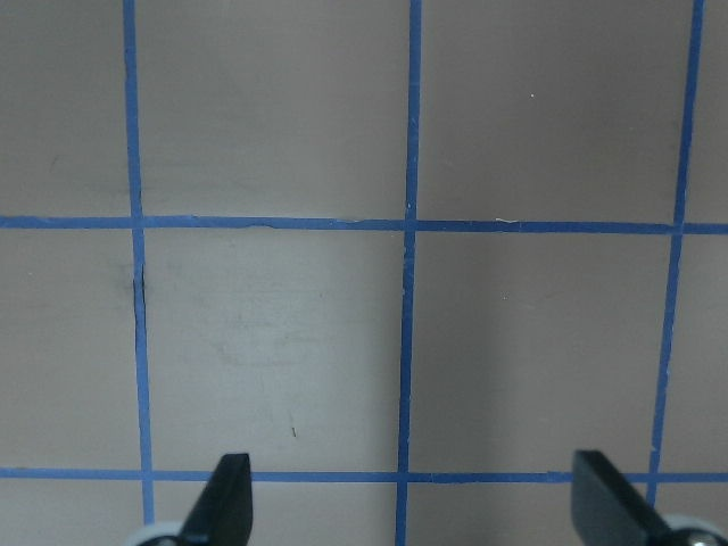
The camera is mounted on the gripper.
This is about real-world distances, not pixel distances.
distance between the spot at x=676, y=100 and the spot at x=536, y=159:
13.2 cm.
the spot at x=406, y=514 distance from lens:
50.5 cm.
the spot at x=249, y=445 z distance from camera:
49.3 cm.
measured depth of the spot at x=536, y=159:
46.4 cm.
